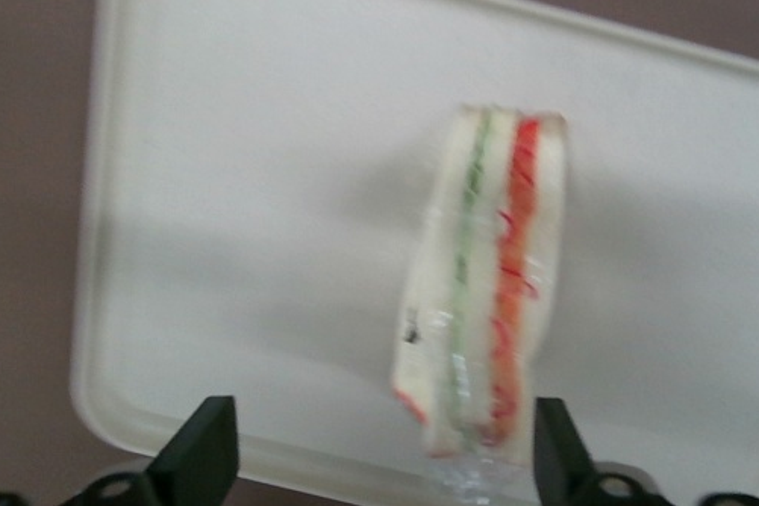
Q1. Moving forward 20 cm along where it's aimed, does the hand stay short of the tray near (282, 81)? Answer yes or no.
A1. no

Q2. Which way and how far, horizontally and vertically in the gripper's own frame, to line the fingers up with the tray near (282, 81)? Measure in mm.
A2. It's 55 mm left and 99 mm up in the gripper's frame.

